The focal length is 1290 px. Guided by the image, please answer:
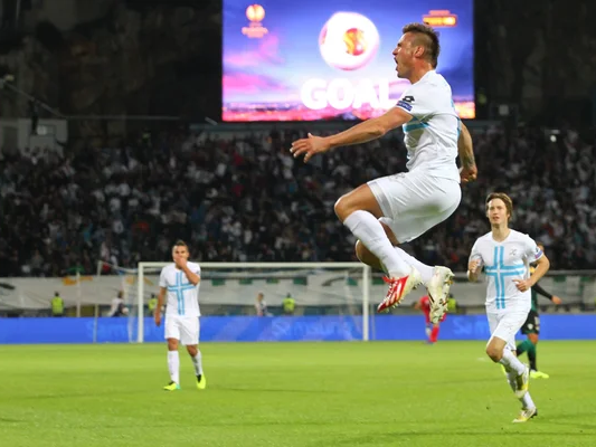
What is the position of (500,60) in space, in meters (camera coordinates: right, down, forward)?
(7.97, -6.41, 50.72)

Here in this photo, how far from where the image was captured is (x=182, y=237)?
41827mm

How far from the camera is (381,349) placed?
32148mm

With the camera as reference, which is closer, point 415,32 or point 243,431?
point 415,32

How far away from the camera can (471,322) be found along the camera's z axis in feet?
124

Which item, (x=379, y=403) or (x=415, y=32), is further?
(x=379, y=403)

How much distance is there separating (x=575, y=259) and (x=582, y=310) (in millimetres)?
3540

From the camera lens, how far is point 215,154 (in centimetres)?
4507

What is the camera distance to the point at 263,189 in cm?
4416

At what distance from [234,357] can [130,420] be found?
14880 millimetres

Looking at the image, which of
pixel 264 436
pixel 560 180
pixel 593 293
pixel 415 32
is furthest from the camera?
pixel 560 180

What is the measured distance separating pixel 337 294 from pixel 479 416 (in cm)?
2274

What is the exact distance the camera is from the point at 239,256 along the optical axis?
134ft

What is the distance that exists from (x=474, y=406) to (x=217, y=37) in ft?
123

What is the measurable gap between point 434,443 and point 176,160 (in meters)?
34.1

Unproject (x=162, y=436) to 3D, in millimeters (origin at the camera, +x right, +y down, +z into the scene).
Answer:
(-1291, 2033, 12302)

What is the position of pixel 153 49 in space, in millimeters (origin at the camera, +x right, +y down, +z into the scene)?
(-5646, -6806, 50460)

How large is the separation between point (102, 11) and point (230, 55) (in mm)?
8370

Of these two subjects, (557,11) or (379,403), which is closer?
(379,403)

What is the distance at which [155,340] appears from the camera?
1446 inches

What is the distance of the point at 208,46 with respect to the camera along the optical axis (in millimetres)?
51327

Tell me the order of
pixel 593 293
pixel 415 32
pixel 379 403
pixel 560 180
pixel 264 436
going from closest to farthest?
pixel 415 32
pixel 264 436
pixel 379 403
pixel 593 293
pixel 560 180

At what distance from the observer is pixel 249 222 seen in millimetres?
42725
